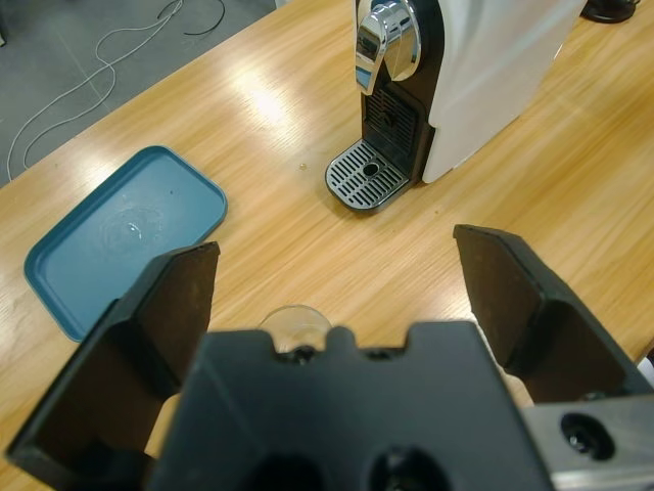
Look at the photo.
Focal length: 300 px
whats closer to the camera the surface at <105, 65> or the surface at <203, 425>
=> It's the surface at <203, 425>.
Estimate the distance that separates the surface at <15, 216> and the surface at <555, 382>. (in cm)
=> Just about 60.8 centimetres.
Which one is more distant from the lens: the surface at <555, 382> or the surface at <578, 52>?
=> The surface at <578, 52> is more distant.
Guess how far the surface at <282, 228> is from the lens. (in cm)
=> Somewhere near 37.1 centimetres.
which is deeper the surface at <15, 216> or the surface at <464, 362>
=> The surface at <15, 216> is the more distant one.
